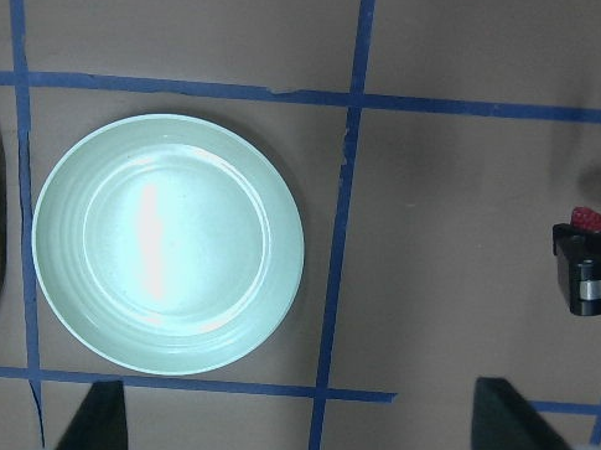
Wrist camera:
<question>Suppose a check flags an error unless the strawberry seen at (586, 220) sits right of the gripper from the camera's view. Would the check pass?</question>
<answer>yes</answer>
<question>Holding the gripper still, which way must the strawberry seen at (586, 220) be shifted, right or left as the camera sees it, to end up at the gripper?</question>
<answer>left</answer>
